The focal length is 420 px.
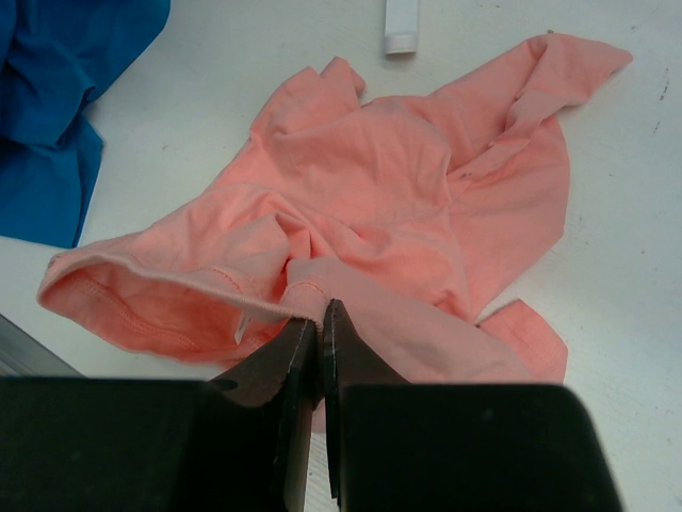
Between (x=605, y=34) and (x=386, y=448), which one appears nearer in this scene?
(x=386, y=448)

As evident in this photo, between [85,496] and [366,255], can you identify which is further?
[366,255]

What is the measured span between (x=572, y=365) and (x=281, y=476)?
320 mm

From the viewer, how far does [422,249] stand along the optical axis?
0.275 m

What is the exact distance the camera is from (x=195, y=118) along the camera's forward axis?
1.302 feet

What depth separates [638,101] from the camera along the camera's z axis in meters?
0.365

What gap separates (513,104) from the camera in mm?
362

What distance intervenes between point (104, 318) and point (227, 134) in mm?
245

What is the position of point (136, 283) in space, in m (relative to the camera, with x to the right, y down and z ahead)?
(-0.091, 0.009, 0.185)

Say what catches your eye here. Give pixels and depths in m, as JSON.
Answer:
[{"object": "t-shirt", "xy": [405, 181], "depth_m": 0.315}]

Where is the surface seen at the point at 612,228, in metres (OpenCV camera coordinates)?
(0.223, -0.028, 0.341)

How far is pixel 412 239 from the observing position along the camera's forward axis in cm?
27.7

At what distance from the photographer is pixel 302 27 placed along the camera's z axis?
0.411m

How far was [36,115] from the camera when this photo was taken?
376 millimetres

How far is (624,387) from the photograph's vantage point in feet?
1.025

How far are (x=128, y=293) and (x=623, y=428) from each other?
346 millimetres

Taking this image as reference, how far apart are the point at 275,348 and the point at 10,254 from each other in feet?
1.323

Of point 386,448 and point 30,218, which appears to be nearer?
point 386,448
